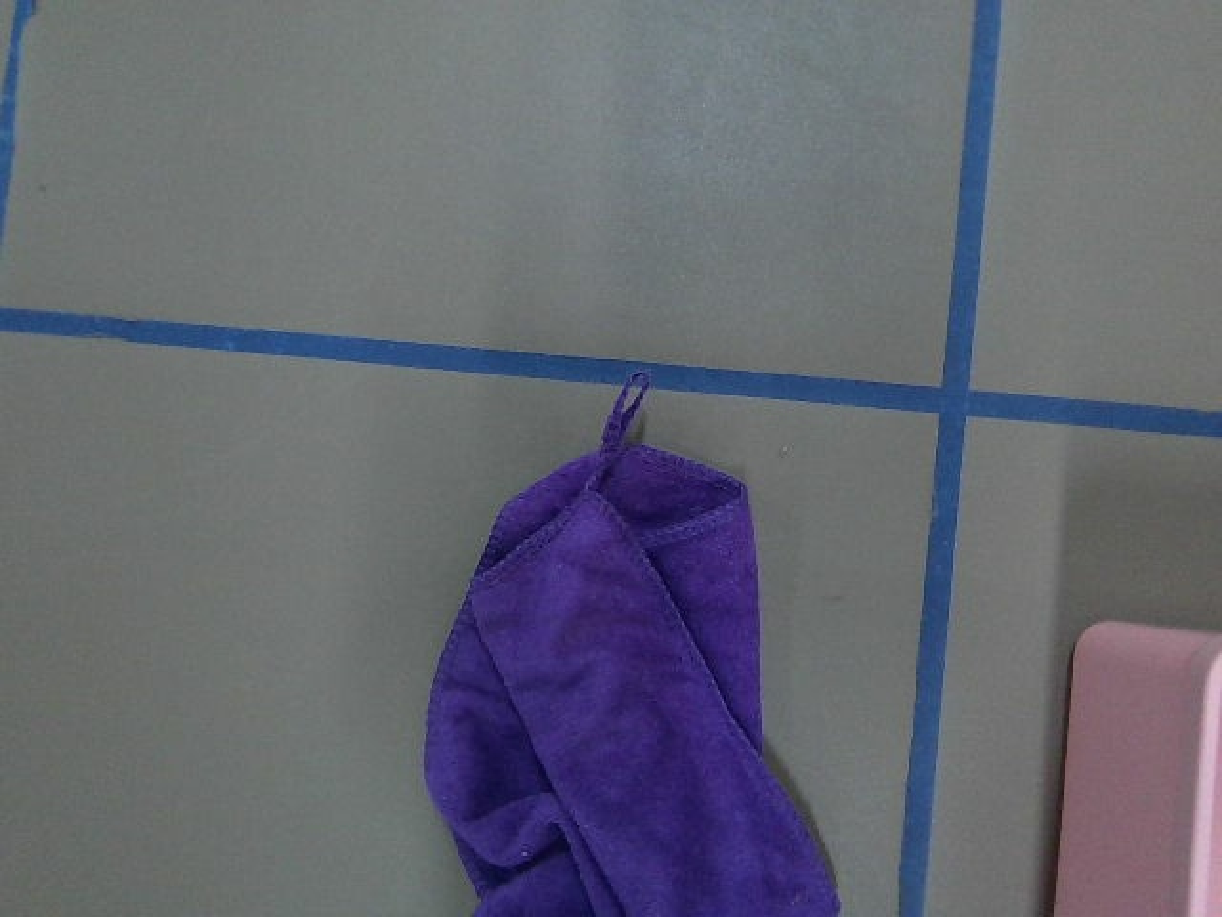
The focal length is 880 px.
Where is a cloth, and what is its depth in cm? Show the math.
Position in the image: (604, 788)
Edge pixels: (429, 713), (759, 639)
Span in the image = √((759 − 429)² + (713 − 639)²) = 338 px
Real span ≈ 12.9 cm
Depth = focal length × real span ÷ span in the image = 880 × 12.9 ÷ 338 = 33.6 cm
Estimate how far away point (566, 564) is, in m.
0.330
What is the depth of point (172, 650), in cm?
35.6
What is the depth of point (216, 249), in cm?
36.3
